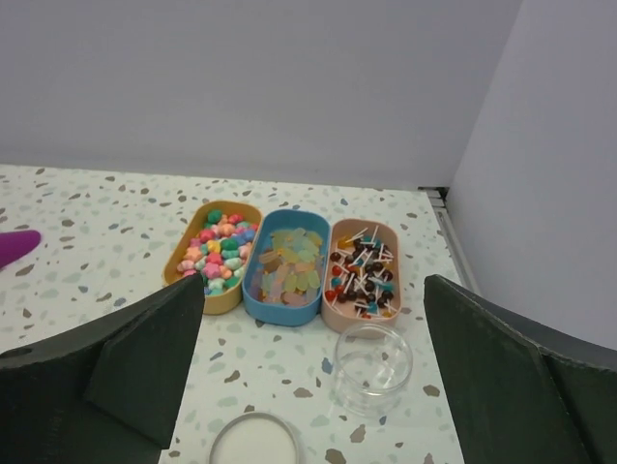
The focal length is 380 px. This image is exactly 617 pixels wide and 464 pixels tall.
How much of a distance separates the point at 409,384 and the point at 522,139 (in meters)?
0.37

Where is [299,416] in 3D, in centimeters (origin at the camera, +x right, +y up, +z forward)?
(-1.0, -19.5, 40.0)

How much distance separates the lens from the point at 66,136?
70.1cm

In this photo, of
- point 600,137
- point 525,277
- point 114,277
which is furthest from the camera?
point 114,277

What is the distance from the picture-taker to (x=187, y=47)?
0.60 metres

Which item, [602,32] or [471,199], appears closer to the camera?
[602,32]

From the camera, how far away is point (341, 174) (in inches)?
29.77

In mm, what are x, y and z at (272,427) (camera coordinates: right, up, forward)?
(-37, -201, 387)

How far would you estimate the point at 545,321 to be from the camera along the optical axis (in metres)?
0.44

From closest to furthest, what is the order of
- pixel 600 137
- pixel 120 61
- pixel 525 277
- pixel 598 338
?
pixel 598 338 → pixel 600 137 → pixel 525 277 → pixel 120 61

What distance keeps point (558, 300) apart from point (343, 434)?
11.17 inches

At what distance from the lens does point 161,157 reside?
732 mm

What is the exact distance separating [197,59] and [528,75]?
0.50m

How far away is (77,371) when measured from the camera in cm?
7.2

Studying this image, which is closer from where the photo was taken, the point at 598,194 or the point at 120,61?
the point at 598,194

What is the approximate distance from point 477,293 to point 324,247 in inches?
9.71

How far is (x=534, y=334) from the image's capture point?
0.287ft

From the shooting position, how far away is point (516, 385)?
0.261 feet

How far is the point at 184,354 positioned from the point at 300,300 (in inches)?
14.97

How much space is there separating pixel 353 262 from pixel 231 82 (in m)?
0.36

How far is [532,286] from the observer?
0.47 m

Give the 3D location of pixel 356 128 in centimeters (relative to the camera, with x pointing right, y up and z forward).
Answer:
(8.7, 18.8, 69.3)

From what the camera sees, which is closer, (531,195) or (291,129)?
(531,195)
